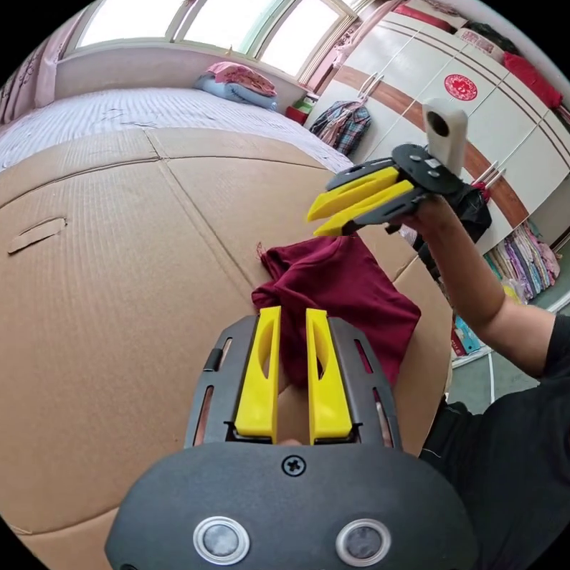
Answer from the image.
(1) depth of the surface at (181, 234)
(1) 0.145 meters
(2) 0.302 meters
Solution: (2) 0.302 meters
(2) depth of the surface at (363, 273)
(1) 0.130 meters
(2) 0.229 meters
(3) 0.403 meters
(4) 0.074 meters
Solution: (3) 0.403 meters
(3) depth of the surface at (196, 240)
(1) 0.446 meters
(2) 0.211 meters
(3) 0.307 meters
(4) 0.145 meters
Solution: (3) 0.307 meters
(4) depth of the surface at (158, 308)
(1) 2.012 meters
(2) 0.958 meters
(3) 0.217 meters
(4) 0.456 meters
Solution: (3) 0.217 meters
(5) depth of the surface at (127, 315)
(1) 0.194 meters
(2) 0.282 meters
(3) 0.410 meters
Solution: (1) 0.194 meters
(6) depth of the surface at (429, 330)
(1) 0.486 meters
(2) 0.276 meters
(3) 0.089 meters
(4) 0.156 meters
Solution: (1) 0.486 meters
